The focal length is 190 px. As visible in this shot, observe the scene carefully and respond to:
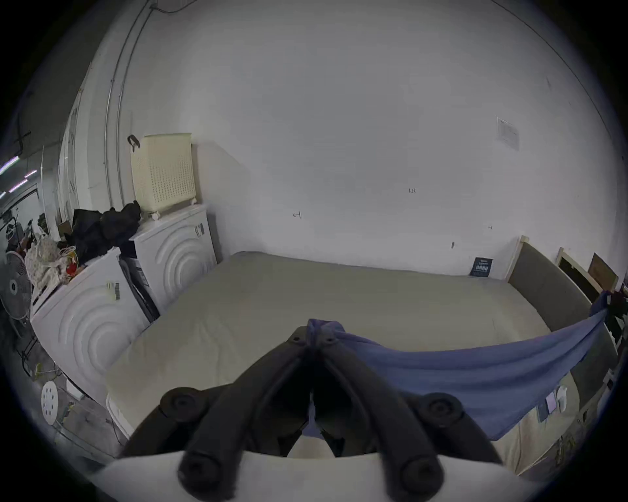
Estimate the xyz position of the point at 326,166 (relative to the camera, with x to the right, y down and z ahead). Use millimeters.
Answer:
(65, -454, 913)

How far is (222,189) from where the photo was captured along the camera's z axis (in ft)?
3.567

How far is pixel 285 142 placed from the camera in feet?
2.933

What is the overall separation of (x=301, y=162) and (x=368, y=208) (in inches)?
17.51

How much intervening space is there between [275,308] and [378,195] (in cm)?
75.9

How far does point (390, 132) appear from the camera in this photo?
0.766 m

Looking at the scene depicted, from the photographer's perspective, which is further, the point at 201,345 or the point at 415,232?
the point at 415,232

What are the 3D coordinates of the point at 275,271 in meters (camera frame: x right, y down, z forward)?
(-0.213, 0.107, 0.994)

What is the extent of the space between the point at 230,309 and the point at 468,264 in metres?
1.408

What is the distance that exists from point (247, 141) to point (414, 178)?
37.98 inches

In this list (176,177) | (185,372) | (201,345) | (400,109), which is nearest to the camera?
(185,372)

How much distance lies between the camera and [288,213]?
1.073 meters

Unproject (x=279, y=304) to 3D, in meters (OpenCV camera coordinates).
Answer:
(-0.150, 0.224, 0.757)

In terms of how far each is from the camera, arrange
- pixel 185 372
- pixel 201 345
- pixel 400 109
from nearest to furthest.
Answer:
1. pixel 185 372
2. pixel 201 345
3. pixel 400 109

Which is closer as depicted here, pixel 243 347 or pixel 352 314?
pixel 243 347

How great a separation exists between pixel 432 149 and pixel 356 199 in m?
0.518

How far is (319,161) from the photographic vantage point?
91.0cm

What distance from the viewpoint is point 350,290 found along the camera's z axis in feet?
2.814

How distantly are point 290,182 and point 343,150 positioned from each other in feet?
1.109

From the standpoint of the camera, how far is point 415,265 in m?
1.040

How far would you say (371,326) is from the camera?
64.8 cm

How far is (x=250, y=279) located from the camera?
91.1cm

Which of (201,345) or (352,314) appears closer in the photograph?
(201,345)
